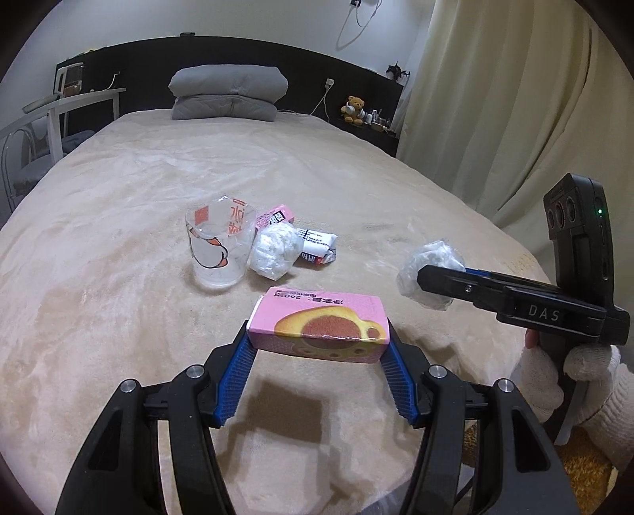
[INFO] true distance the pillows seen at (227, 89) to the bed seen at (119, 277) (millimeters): 1297
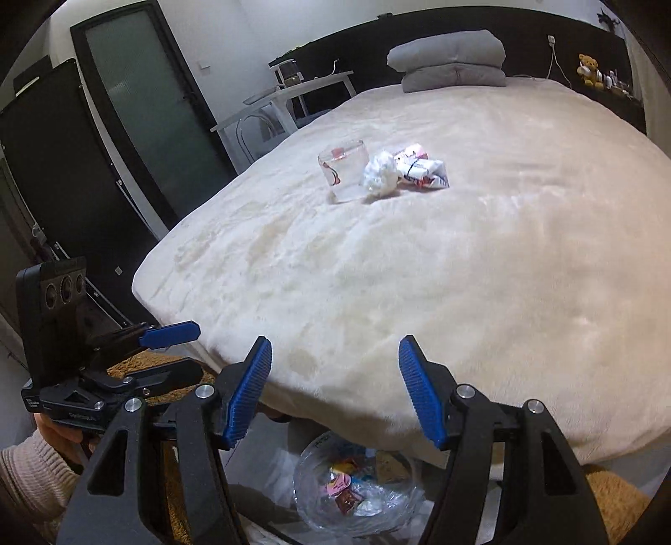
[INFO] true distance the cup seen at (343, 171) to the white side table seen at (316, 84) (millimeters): 1375
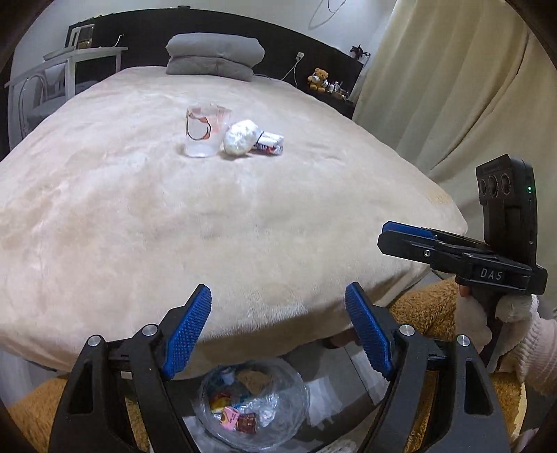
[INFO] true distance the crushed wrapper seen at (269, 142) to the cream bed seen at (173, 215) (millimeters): 215
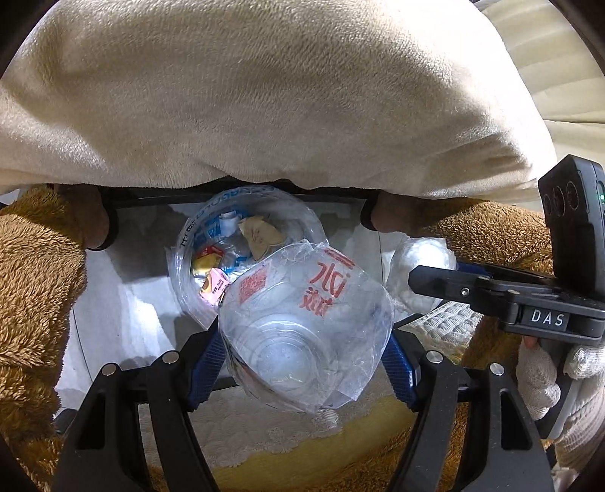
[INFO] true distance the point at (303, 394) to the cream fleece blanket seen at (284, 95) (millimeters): 122
